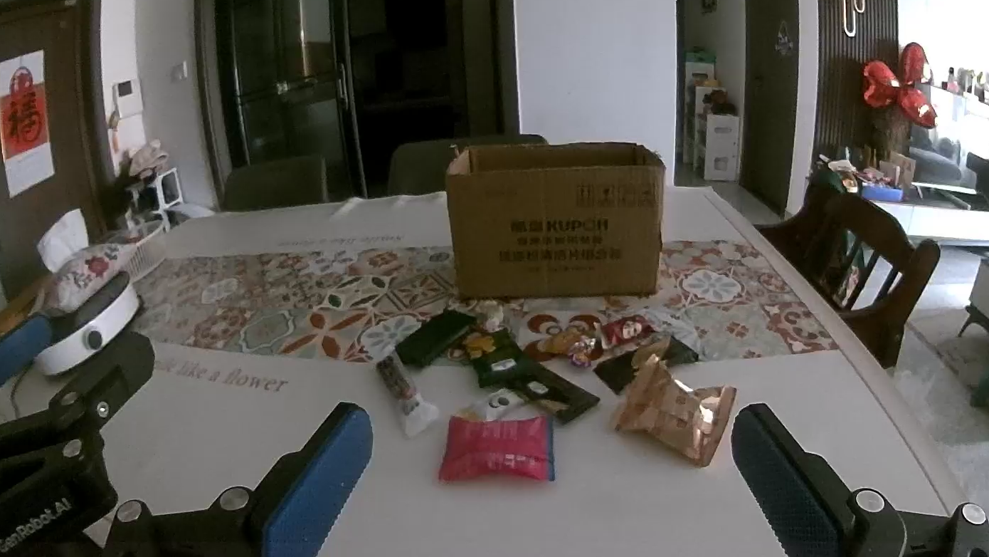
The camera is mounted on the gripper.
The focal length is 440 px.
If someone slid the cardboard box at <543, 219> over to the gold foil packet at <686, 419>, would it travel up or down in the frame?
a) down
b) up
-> a
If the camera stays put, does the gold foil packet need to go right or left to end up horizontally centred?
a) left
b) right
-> a
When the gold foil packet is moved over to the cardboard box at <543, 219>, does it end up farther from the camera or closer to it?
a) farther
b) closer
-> a
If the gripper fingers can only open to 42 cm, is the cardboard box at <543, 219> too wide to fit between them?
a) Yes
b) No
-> b
